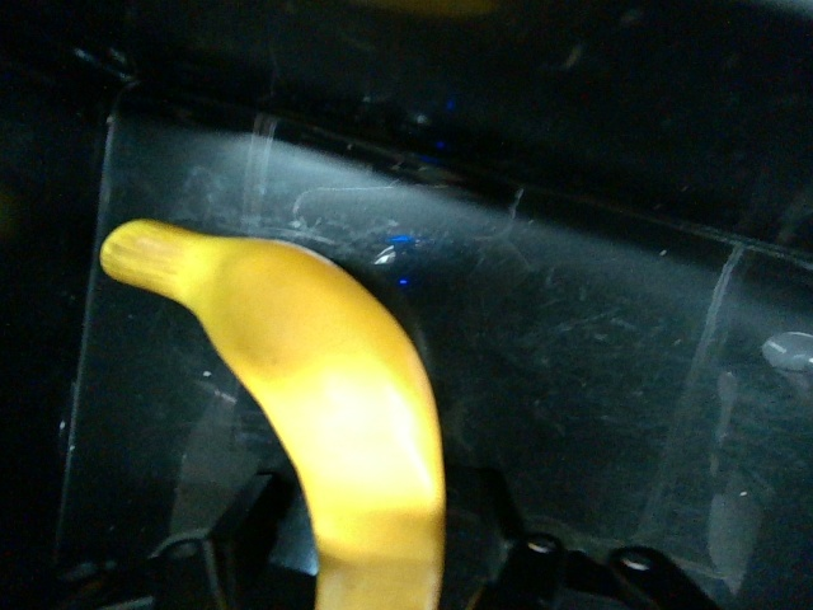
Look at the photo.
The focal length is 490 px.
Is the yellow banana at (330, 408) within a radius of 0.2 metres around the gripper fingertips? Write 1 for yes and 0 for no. 1
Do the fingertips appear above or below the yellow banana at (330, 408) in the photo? below
